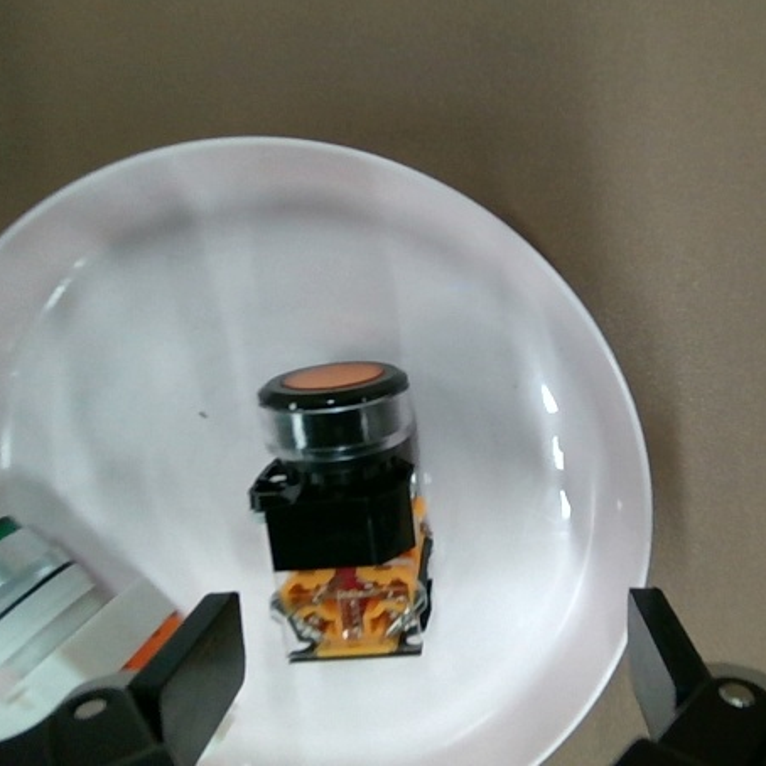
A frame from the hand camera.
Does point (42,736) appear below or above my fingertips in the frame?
below
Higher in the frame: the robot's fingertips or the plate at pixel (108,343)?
the plate at pixel (108,343)
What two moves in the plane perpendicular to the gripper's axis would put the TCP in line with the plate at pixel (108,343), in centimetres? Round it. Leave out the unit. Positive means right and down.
(-8, -6)
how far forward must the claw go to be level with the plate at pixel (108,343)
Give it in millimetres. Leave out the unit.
10
